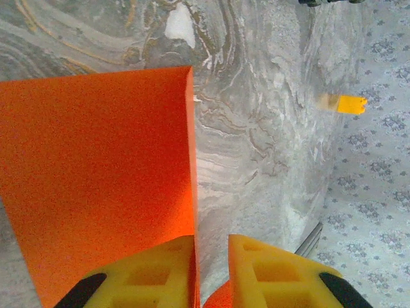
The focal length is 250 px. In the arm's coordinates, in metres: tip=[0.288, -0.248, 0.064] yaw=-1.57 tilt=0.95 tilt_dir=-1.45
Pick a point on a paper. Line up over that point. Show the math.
Paper: at (97, 180)
Going straight down, the gripper lands at: (133, 209)
Gap right in the image ≈ -0.014 m
Gap up in the image ≈ 0.021 m
Image right, in the arm's axes = (cos(yaw), sin(yaw)) = (cos(-1.57), sin(-1.57)) = (0.001, -1.000)
Image up, in the arm's axes = (-sin(yaw), cos(yaw)) = (1.000, 0.001)
Move = gap right × image right + gap up × image up = -0.014 × (0.001, -1.000) + 0.021 × (1.000, 0.001) = (0.021, 0.014) m
Goal = tip + move = (0.288, -0.248) + (0.021, 0.014) = (0.309, -0.234) m
Length of the move = √(0.021² + 0.014²) = 0.025 m
Lined up to begin with (within 0.02 m)? 0.025 ≥ 0.02, so no
